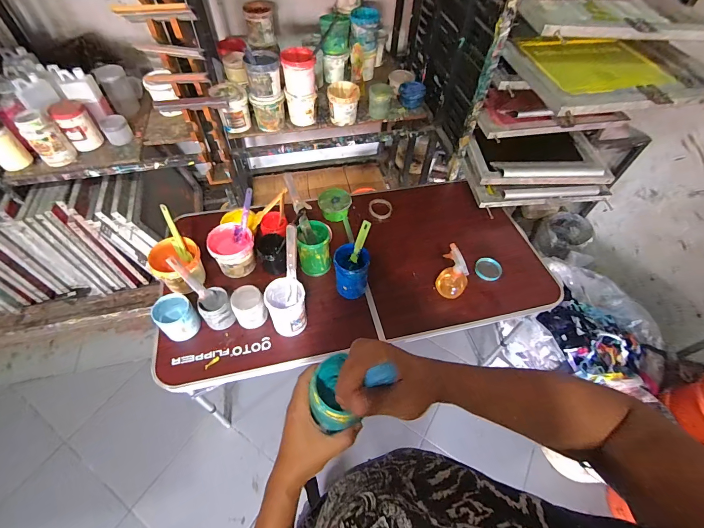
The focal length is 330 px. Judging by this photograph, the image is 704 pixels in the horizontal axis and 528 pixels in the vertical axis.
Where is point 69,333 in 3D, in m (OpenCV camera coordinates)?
(-1.283, 0.313, 1.526)

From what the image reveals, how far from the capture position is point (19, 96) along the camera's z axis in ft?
3.47

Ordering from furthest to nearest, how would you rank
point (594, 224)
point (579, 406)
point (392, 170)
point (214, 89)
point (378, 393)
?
point (392, 170) > point (594, 224) > point (214, 89) > point (579, 406) > point (378, 393)

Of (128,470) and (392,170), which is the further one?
(392,170)

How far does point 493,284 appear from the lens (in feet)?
3.39

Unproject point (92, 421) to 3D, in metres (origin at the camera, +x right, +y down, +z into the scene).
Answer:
(-1.064, 0.643, 1.388)

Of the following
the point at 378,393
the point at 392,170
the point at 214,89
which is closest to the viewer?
the point at 378,393

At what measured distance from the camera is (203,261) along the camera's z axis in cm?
101.3

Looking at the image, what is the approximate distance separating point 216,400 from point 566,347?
1.38 metres

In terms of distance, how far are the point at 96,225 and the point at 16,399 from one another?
0.86m

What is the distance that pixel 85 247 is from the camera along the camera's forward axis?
1357mm

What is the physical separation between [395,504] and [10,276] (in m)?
1.82

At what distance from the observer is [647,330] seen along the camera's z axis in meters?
1.29

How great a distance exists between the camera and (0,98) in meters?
1.09

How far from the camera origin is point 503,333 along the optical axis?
142.6cm

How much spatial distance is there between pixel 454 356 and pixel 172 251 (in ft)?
4.15

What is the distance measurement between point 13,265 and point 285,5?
5.218ft

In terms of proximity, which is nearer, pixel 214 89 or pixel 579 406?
pixel 579 406

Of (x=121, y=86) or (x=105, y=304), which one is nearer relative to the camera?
(x=121, y=86)

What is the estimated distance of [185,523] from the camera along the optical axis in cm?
122.8

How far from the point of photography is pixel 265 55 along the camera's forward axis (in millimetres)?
1148

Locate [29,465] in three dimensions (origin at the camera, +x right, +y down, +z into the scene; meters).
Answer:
(-1.246, 0.775, 1.311)

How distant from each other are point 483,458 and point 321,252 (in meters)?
1.04
